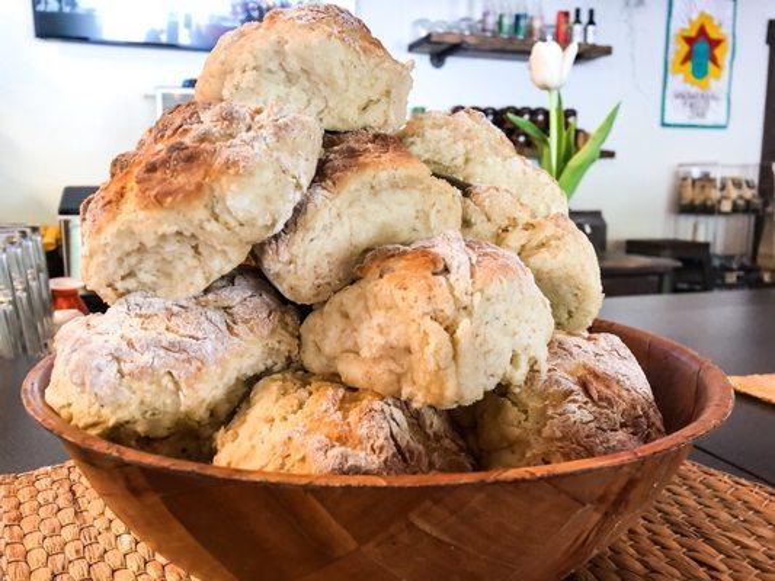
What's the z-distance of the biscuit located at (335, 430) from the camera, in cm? 44.1
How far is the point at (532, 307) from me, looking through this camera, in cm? 46.8
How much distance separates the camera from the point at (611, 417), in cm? 47.6
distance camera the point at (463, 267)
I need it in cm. 45.9
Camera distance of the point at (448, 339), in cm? 44.2
